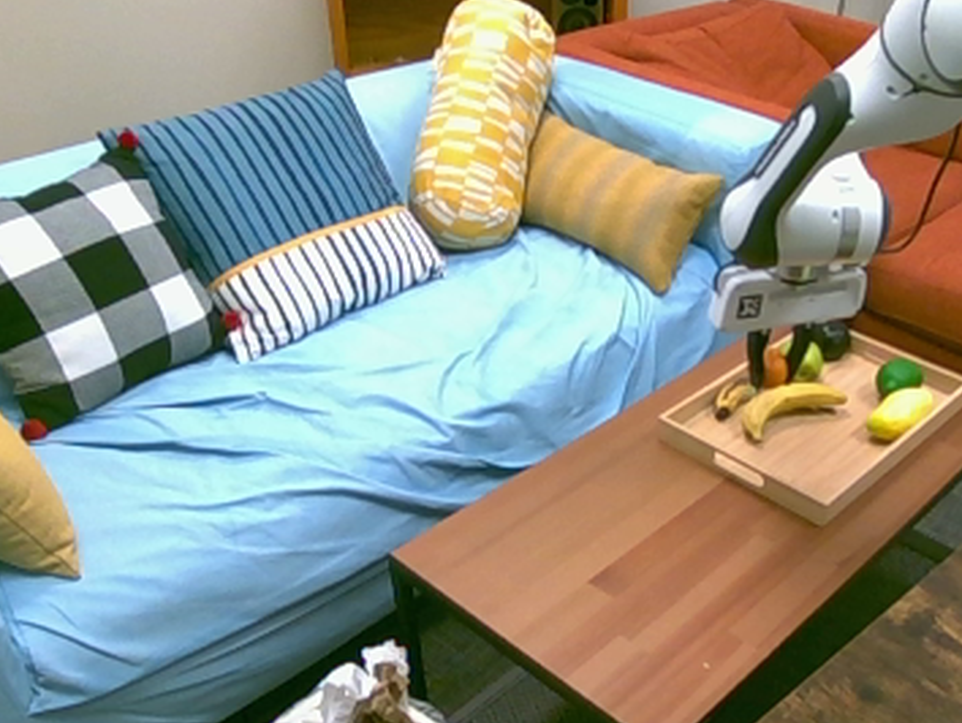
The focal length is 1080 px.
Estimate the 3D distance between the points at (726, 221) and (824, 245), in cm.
10.5
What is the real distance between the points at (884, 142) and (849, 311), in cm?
38.3
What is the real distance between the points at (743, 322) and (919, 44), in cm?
45.8
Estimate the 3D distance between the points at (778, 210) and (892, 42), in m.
0.21
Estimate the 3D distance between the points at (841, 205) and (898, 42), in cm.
23.8
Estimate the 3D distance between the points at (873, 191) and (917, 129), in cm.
17.4
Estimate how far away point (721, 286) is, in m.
1.27
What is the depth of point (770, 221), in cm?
108.6
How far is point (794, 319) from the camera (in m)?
1.32
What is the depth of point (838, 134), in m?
0.98
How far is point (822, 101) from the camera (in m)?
0.98
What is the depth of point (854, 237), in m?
1.13
